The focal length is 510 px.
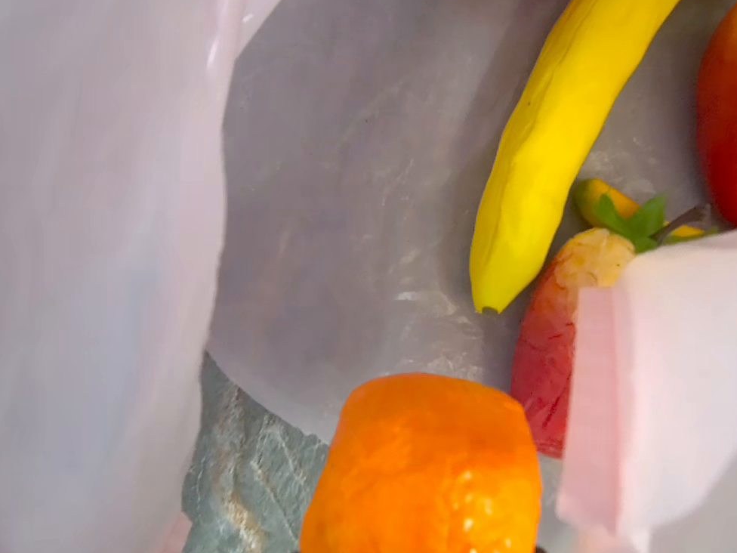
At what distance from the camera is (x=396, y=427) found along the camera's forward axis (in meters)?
0.08

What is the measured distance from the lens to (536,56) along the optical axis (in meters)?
0.18

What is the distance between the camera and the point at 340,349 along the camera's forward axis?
0.18 meters

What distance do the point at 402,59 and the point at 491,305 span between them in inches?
3.32

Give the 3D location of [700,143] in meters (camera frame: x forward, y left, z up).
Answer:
(0.180, -0.122, 0.046)

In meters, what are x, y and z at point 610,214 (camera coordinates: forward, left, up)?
(0.167, -0.082, 0.019)

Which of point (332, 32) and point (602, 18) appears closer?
point (602, 18)

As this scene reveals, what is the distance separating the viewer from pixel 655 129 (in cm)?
18.3

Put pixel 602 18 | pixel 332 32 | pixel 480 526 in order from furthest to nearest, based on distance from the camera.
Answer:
pixel 332 32 → pixel 602 18 → pixel 480 526

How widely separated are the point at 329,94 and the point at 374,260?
5.4 centimetres

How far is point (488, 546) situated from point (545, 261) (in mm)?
118

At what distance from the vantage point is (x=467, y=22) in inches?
6.97

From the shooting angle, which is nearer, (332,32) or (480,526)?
(480,526)

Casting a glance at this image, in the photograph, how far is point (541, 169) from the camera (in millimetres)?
155

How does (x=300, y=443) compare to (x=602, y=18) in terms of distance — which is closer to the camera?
(x=602, y=18)

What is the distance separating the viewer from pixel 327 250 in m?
0.18

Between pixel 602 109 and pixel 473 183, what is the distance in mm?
46

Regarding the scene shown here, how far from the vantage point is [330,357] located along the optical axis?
0.18 metres

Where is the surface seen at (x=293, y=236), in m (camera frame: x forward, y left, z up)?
(0.177, 0.025, 0.012)

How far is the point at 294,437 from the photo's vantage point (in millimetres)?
180

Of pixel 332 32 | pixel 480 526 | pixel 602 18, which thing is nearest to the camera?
pixel 480 526

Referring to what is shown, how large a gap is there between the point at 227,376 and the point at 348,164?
0.262ft

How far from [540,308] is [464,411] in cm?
8.7
